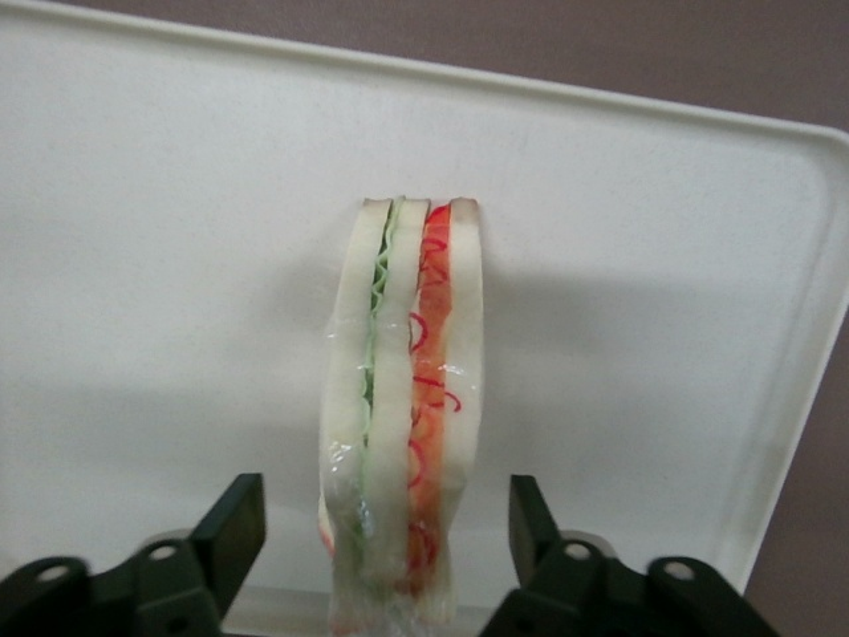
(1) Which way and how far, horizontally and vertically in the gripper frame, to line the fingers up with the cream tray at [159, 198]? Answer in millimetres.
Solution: left by 95 and up by 95
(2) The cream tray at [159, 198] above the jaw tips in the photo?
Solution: Yes.
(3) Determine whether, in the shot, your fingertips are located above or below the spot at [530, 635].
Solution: Above.
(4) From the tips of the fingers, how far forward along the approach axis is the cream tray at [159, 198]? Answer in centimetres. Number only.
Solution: 5.8
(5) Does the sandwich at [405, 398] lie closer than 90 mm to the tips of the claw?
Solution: Yes.
